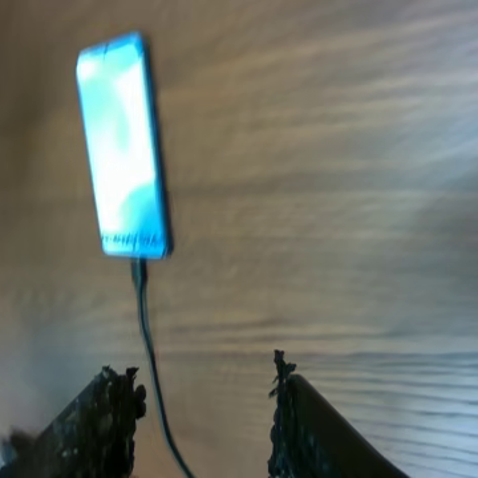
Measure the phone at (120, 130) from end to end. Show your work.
Actual span ≈ 16.1 cm
Edge pixels: (108, 41), (139, 257)
Span in pixels = √((139 − 108)² + (257 − 41)²) = 218 px
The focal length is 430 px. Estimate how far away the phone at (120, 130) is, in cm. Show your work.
Distance = focal length × actual span ÷ span in pixels = 430 × 16.1 ÷ 218 = 31.8 cm
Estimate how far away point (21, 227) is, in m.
0.45
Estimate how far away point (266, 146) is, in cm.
26.3
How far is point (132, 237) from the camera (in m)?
0.34
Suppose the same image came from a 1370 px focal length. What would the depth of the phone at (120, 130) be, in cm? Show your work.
Distance = focal length × actual span ÷ span in pixels = 1370 × 16.1 ÷ 218 = 101.2 cm
